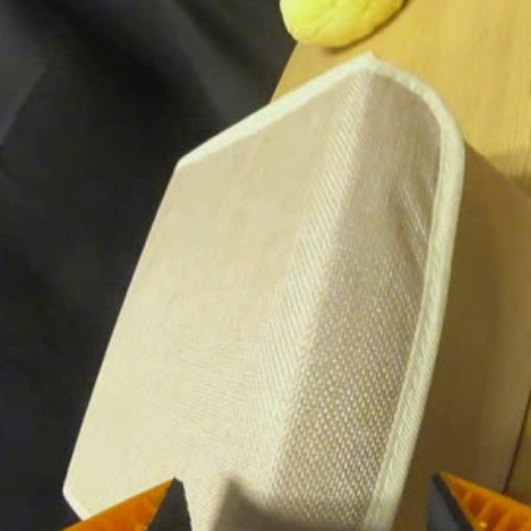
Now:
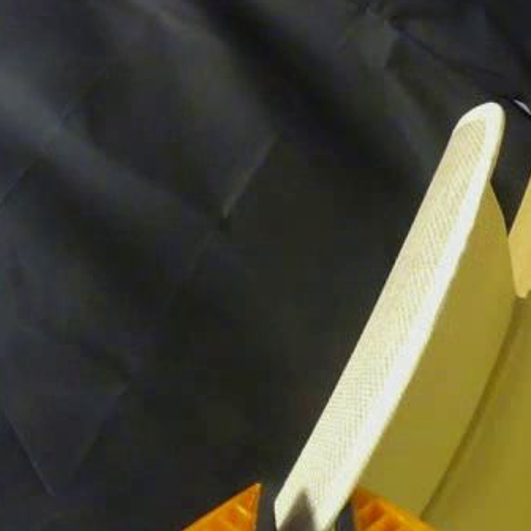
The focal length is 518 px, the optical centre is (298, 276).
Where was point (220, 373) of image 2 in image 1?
[11, 308]
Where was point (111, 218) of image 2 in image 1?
out of view
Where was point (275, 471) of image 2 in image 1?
[77, 397]
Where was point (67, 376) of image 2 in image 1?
out of view
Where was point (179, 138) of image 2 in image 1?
out of view
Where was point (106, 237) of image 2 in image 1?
out of view
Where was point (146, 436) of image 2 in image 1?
out of view
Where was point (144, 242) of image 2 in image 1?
out of view
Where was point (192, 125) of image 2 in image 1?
out of view
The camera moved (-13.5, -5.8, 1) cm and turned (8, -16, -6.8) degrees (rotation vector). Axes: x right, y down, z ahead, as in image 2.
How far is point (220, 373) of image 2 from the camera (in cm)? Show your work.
Same point in image 1: (11, 308)
Lens distortion: too large to triangulate
Depth ~ 89.5 cm
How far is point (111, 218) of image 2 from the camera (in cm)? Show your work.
Same point in image 1: out of view, so can't triangulate
Depth ~ 85.9 cm
